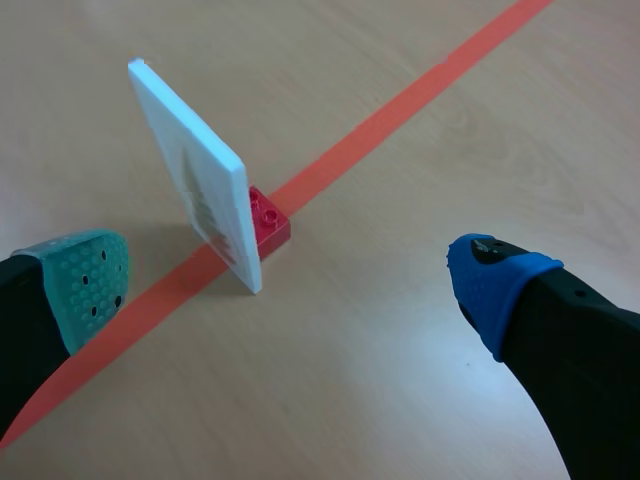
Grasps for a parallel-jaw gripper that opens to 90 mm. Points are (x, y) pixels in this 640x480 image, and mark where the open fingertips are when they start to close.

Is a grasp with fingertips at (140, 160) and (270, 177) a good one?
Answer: No

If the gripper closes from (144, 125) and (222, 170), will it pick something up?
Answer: No

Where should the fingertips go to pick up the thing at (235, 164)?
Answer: [[167, 188], [233, 142]]

